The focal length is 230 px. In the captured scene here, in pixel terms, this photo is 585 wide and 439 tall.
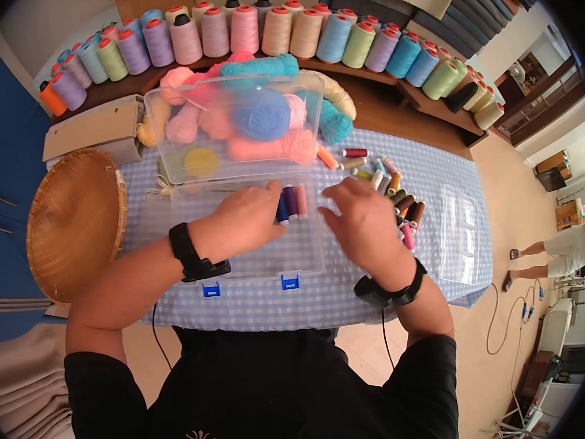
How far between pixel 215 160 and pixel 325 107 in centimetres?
23.3

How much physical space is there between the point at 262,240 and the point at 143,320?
0.917 ft

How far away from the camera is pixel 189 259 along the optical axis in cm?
22.0

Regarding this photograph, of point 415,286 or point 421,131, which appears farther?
point 421,131

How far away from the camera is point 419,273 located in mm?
268

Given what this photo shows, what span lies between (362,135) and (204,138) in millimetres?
328

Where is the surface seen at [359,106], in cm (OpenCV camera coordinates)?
(16.3, -27.0, 47.4)

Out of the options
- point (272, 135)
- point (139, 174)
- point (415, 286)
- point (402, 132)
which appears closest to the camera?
point (415, 286)

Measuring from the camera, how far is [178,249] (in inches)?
8.50

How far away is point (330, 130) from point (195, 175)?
0.846ft

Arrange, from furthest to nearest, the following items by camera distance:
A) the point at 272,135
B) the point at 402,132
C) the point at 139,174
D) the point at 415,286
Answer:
1. the point at 402,132
2. the point at 139,174
3. the point at 272,135
4. the point at 415,286

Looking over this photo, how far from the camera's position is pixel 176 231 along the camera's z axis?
0.772ft

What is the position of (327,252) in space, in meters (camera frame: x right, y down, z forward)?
(0.061, 0.056, 0.382)

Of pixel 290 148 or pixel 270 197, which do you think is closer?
pixel 270 197

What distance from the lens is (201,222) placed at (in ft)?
0.794

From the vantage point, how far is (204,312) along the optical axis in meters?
0.328

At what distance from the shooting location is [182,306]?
318 millimetres

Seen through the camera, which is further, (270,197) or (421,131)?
(421,131)

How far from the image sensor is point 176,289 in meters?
0.321

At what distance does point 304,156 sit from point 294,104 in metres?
0.097

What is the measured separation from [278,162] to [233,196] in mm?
145

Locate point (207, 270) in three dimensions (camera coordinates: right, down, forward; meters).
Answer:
(-0.099, 0.060, 0.246)

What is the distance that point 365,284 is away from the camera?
0.306m
